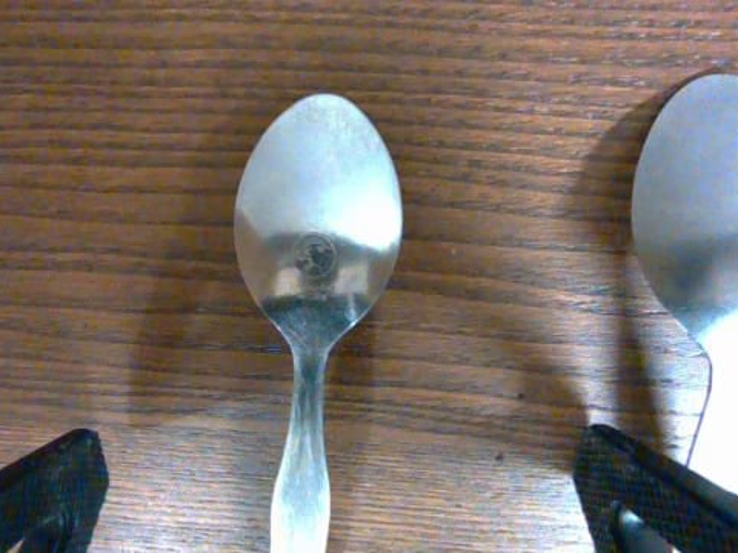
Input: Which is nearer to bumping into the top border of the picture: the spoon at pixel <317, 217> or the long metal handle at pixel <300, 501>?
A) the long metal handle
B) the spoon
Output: B
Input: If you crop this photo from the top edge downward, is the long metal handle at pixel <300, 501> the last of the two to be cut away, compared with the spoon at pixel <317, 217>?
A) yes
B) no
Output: A
